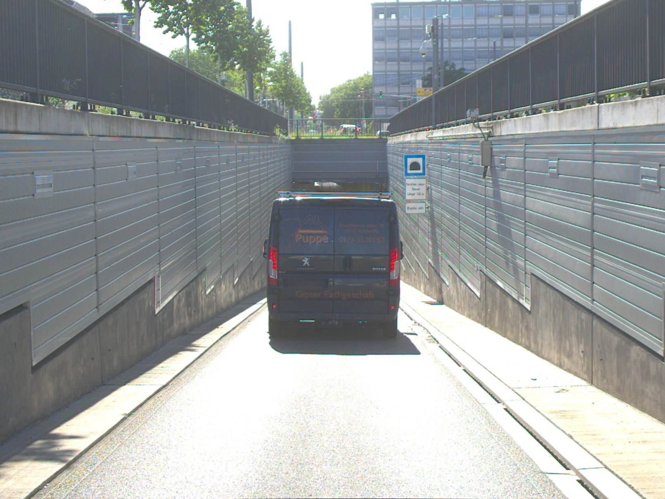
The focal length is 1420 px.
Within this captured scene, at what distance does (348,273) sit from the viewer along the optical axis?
68.7 feet

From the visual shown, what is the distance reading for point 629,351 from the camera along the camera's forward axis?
41.6ft

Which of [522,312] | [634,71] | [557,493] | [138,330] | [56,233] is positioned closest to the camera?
[557,493]

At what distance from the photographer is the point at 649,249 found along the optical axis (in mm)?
11754

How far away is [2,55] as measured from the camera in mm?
10765

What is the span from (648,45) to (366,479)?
5.66 metres

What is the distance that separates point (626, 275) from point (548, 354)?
512 centimetres

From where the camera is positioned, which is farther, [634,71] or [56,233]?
[634,71]

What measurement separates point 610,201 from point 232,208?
1604 centimetres

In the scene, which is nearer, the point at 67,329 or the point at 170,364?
the point at 67,329

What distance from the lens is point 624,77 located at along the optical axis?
13.9m

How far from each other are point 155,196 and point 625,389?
22.3 feet

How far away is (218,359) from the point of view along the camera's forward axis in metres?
18.2

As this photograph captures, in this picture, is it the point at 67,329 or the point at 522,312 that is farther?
the point at 522,312

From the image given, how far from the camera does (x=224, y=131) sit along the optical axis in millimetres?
29321

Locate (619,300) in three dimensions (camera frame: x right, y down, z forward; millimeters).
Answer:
(2632, 466, 13034)

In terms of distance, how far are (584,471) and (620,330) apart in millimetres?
4081

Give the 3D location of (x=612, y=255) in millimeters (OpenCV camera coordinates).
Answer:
(2651, 61, 13457)

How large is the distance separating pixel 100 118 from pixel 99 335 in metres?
2.19

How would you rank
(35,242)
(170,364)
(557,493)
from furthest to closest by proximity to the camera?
1. (170,364)
2. (35,242)
3. (557,493)

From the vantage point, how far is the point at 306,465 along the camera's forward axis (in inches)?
377

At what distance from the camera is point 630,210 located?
12569mm

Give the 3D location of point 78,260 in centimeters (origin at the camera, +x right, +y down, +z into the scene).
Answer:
(-221, 9, 1241)
